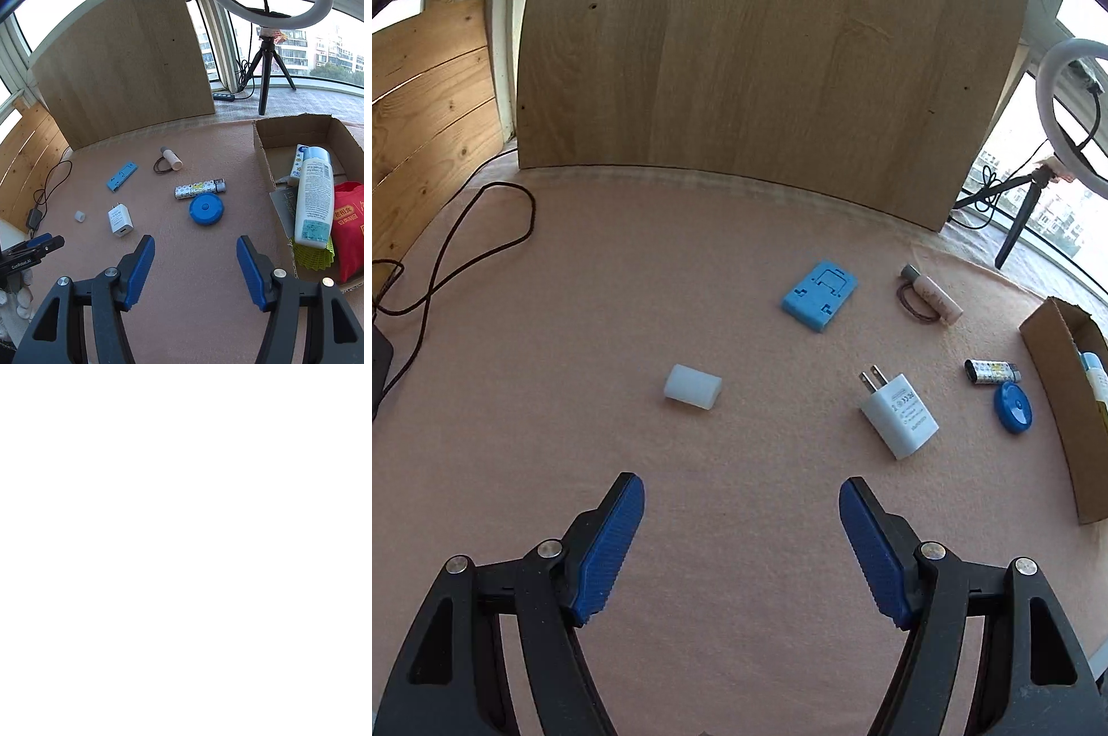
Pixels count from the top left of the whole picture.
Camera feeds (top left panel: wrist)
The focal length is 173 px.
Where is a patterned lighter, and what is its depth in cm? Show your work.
Position in the image: (200, 188)
Edges: (174, 193), (225, 184)
Apparent size = sqrt((225 - 174)^2 + (193 - 184)^2) = 52 px
Actual size ≈ 8.1 cm
Depth = focal length * actual size / apparent size = 173 * 8.1 / 52 = 26.9 cm
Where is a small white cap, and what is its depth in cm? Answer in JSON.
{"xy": [80, 216], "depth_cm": 31.6}
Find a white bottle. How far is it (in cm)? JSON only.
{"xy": [315, 199], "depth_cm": 15.0}
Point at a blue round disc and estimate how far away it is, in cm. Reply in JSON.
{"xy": [206, 209], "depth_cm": 24.3}
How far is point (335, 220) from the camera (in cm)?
14.3
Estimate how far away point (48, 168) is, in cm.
49.2
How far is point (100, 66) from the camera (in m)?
0.30
